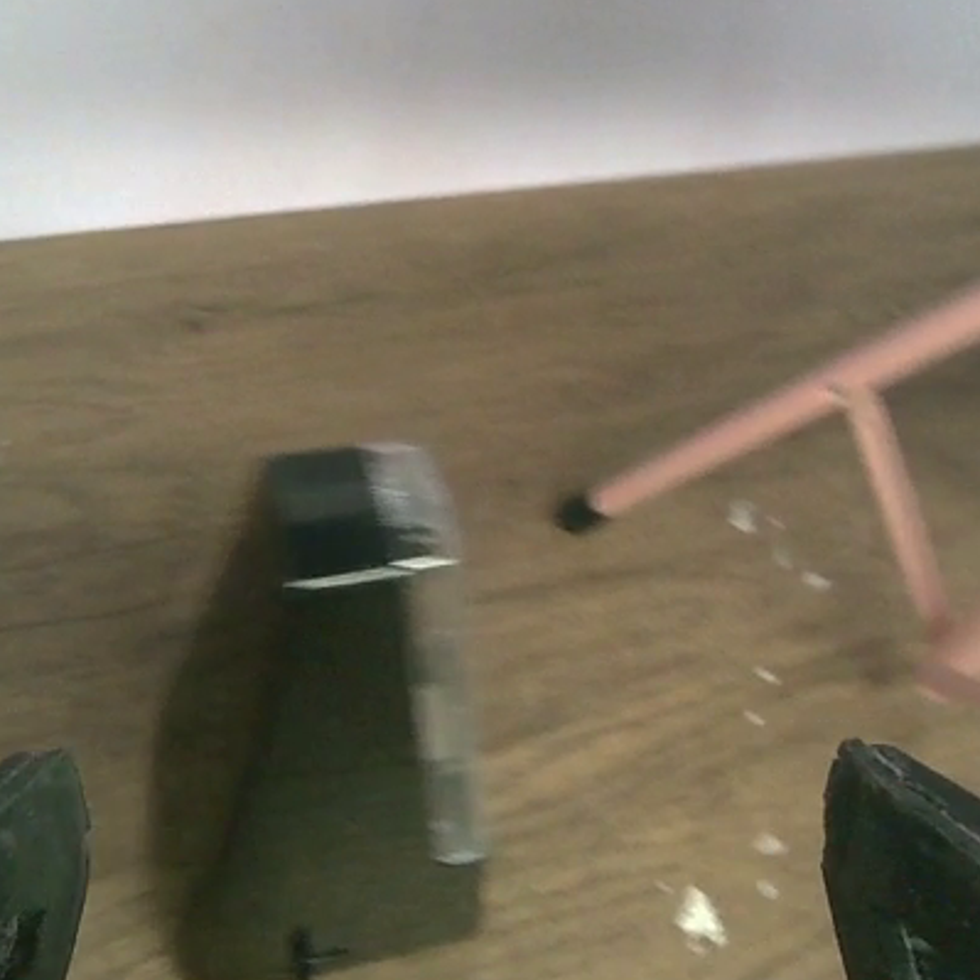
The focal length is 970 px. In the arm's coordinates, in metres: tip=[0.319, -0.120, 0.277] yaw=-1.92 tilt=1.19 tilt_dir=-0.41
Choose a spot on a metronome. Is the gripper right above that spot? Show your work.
Metronome: at (350, 863)
Going straight down, the gripper lands: below the image
Error right in the image ~ -0.004 m
Error up in the image ~ 0.059 m
Image right, in the arm's axes = (cos(yaw), sin(yaw)) = (cos(-1.92), sin(-1.92)) = (-0.342, -0.940)
Image up, in the arm's axes = (-sin(yaw), cos(yaw)) = (0.940, -0.342)
Move = error right * image right + error up * image up = -0.004 * (-0.342, -0.940) + 0.059 * (0.940, -0.342) = (0.057, -0.016) m
Target = tip + move = (0.319, -0.120) + (0.057, -0.016) = (0.376, -0.136) m
Length of the move = sqrt(0.057**2 + (-0.016)**2) = 0.059 m
Lined up (within 0.02 m)? 0.059 >= 0.02, so no
